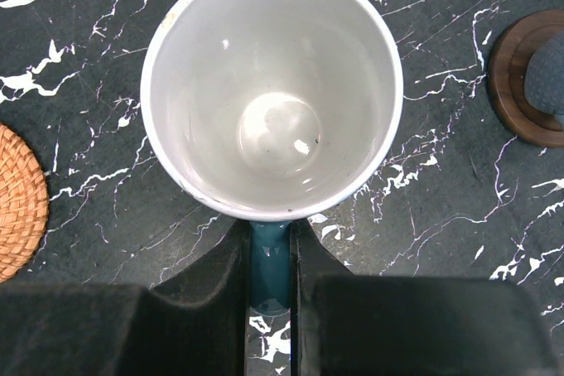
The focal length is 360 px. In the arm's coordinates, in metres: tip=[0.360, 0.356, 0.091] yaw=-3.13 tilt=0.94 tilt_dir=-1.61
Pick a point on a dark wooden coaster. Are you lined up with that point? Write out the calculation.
Dark wooden coaster: pixel (536, 127)
Where the gripper would land if it went straight down: (273, 223)
Offset right in the picture ≈ 0.171 m
Offset up in the picture ≈ 0.055 m
Picture right, in the arm's axes = (cos(yaw), sin(yaw)) = (cos(-3.13), sin(-3.13)) = (-1.000, -0.012)
Picture up, in the arm's axes = (-sin(yaw), cos(yaw)) = (0.012, -1.000)
Move = offset right × picture right + offset up × picture up = 0.171 × (-1.000, -0.012) + 0.055 × (0.012, -1.000) = (-0.170, -0.057) m
Target = tip + move = (0.360, 0.356) + (-0.170, -0.057) = (0.190, 0.299) m
Length of the move = √((-0.170)² + (-0.057)²) = 0.179 m
Lined up (within 0.02 m)? 0.179 ≥ 0.02, so no
